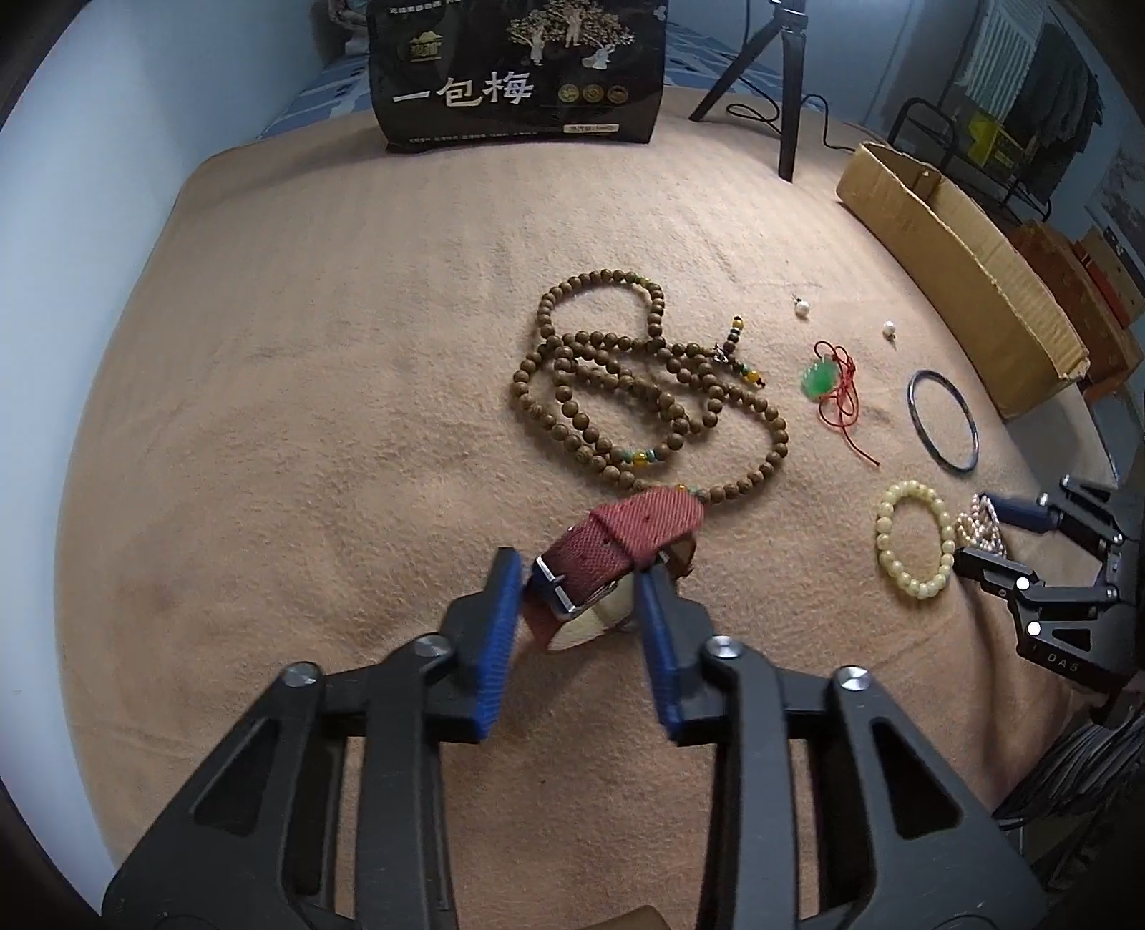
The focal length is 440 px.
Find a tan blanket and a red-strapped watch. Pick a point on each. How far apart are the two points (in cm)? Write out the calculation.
Tan blanket: pixel (308, 456), depth ≈ 16.4 cm
Red-strapped watch: pixel (578, 592), depth ≈ 11.0 cm
Offset in the image plane ≈ 12.0 cm
Depth offset = 16.4 - 11.0 = 5.4 cm
Total distance = √(offset in the image plane² + depth offset²) = √(12.0² + 5.4²) = 13.2 cm
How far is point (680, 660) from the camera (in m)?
0.075
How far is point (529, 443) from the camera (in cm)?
17.4
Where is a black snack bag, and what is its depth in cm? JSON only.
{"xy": [527, 82], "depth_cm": 25.7}
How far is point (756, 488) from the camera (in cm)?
17.2
